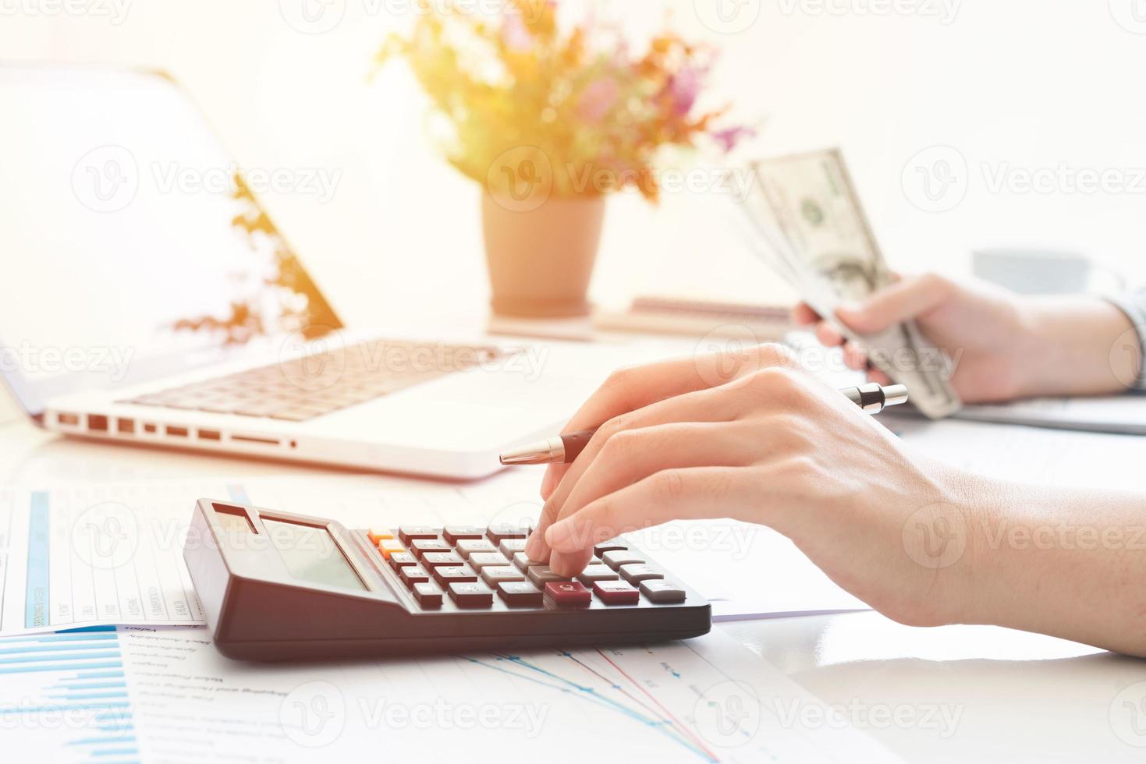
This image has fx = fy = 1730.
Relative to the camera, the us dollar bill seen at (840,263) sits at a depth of 92.7cm.
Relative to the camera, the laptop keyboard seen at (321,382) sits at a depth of 80.5cm.
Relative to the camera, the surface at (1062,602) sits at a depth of 55.8cm.
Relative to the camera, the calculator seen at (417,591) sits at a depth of 54.1cm.
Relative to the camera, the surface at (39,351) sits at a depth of 77.4cm.
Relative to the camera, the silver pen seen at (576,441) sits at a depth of 59.4cm.
